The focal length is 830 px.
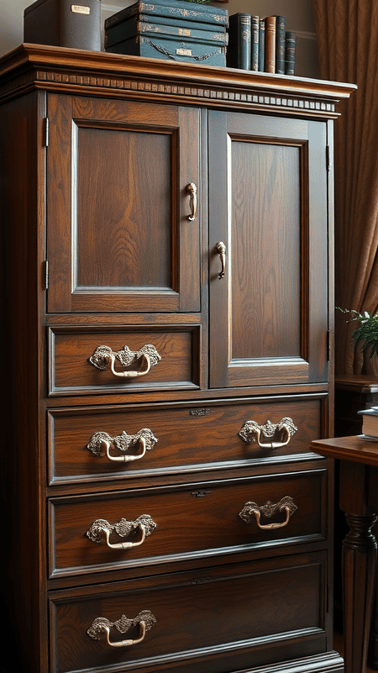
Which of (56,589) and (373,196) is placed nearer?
(56,589)

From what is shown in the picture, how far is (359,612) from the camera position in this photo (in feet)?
6.63

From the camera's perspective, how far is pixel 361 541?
2013 millimetres

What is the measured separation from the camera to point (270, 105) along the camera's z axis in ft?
7.61

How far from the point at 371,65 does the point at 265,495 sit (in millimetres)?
1537

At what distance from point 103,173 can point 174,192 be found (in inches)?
8.0

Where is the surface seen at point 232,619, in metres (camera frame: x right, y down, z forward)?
(0.12, 0.79, 2.28)

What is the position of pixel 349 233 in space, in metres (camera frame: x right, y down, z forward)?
(0.57, -0.36, 2.95)

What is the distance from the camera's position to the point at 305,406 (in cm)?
240

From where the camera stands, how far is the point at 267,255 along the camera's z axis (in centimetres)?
235

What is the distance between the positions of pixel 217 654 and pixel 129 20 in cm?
173

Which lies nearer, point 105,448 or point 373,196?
point 105,448

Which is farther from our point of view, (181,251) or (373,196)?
(373,196)

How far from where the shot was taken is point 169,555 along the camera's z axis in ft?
7.18

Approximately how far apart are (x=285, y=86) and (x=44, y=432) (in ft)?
3.79

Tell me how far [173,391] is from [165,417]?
0.23 feet

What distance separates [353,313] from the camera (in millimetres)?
2933

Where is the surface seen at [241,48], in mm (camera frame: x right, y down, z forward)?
(158, -871, 2551)

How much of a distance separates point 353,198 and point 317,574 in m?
1.30

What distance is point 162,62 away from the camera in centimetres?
213

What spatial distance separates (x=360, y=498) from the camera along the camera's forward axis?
1.97 meters
